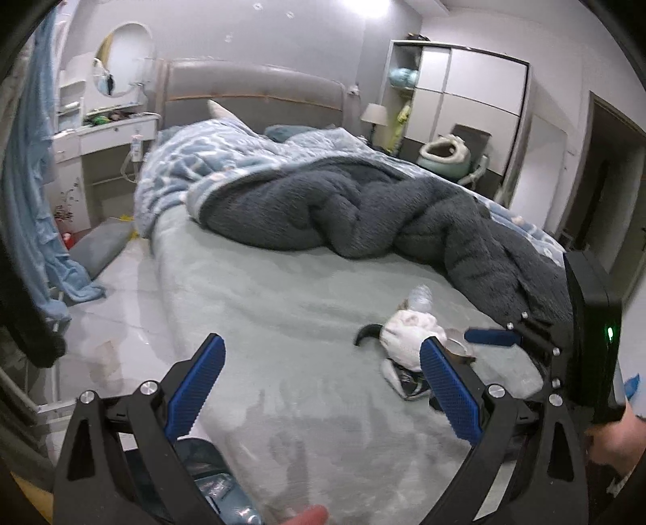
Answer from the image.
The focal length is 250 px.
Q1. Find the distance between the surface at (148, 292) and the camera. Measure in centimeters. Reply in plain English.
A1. 84.1 centimetres or so.

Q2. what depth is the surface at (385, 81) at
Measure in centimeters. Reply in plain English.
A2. 205.1 centimetres from the camera.

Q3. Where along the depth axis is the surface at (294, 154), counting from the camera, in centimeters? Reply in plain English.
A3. The surface at (294, 154) sits about 105.9 centimetres away.

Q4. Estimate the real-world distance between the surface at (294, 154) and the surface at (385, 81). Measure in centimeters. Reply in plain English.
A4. Best guess: 195.4 centimetres.

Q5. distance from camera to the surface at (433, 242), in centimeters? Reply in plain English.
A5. That's 42.2 centimetres.

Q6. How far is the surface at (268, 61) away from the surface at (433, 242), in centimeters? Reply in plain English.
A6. Roughly 186.9 centimetres.

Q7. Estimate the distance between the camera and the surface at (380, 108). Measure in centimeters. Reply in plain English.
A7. Roughly 201.6 centimetres from the viewpoint.

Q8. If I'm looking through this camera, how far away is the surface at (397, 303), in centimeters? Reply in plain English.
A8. I'd estimate 35.7 centimetres.

